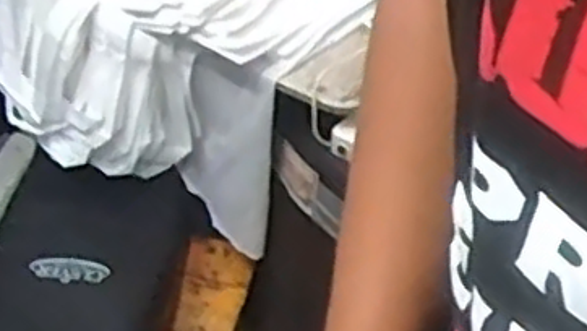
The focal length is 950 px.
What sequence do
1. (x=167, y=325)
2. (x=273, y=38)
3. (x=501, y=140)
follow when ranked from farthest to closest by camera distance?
(x=167, y=325)
(x=273, y=38)
(x=501, y=140)

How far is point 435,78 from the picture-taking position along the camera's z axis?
0.408m

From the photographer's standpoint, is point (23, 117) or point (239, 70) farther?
point (23, 117)

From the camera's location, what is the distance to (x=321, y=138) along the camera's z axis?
944mm

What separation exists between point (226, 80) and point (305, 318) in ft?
0.927

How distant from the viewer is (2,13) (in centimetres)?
103.6

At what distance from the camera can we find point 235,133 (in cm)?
101.3

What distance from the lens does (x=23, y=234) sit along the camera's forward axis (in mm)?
1046

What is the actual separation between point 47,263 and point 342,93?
14.49 inches

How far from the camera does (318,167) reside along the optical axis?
0.969 metres

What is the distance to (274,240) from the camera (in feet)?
3.459

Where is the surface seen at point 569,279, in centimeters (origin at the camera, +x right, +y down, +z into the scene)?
(7.0, 2.9, 24.8)

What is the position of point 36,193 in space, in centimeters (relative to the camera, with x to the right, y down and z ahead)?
(-30.3, 3.3, 110.3)

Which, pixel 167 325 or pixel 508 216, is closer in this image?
pixel 508 216

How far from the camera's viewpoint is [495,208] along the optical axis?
0.866ft

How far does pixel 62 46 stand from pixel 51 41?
0.013 meters

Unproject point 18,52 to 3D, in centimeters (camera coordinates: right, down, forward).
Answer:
(-30.9, -12.8, 105.9)

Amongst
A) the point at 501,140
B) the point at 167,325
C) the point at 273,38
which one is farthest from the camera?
the point at 167,325

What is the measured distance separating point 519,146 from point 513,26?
0.104 ft

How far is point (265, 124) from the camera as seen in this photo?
38.80 inches

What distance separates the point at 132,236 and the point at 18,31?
25.9 centimetres

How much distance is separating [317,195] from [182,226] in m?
0.199

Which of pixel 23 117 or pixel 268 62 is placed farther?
pixel 23 117
